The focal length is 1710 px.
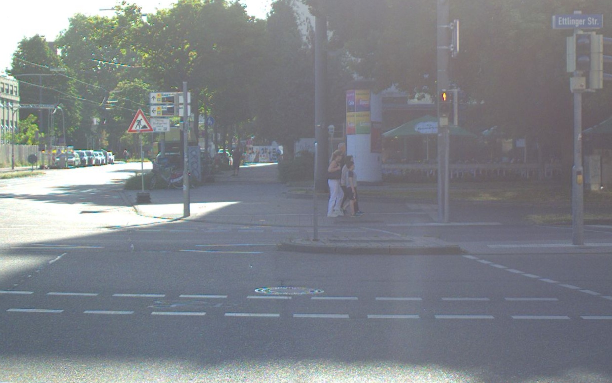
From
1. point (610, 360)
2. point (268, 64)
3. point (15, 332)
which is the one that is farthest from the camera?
point (268, 64)

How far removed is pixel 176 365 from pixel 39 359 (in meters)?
1.05

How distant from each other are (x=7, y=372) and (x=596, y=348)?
4.98 meters

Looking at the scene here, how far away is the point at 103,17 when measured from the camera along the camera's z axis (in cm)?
7919

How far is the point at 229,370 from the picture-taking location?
12474 mm

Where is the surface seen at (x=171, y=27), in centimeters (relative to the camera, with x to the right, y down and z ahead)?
(-601, -729, 7625)

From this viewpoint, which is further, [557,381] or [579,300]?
[579,300]

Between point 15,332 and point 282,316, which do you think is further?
point 282,316

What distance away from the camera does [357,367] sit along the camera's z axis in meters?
12.6

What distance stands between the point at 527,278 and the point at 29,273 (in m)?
6.09

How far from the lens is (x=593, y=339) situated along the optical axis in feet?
48.8

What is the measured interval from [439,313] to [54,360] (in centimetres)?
518

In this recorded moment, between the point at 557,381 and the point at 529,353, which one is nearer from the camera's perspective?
the point at 557,381

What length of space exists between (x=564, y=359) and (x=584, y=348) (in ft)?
2.73

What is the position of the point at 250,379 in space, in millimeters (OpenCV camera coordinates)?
(-382, 1300, 11882)

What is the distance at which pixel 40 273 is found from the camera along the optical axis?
20.9m

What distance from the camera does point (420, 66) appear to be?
46485mm

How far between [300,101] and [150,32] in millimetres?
8074

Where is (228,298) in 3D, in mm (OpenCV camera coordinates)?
(-824, 1134, 18202)

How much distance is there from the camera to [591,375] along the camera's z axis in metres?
12.5

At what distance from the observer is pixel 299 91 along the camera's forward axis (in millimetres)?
73366

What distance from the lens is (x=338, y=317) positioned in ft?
54.0

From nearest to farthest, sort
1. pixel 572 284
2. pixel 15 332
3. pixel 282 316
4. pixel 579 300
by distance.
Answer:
pixel 15 332 → pixel 282 316 → pixel 579 300 → pixel 572 284
